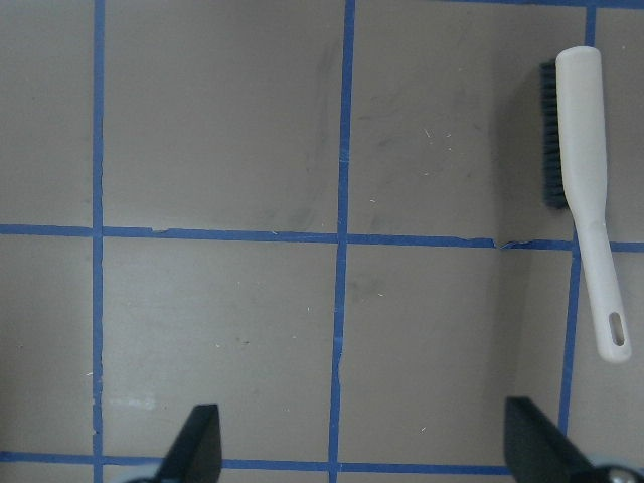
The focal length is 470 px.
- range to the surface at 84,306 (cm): 47.0
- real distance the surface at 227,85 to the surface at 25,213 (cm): 23.8
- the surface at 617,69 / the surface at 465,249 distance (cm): 22.7
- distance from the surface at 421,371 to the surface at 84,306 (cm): 34.8
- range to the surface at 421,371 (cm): 47.9
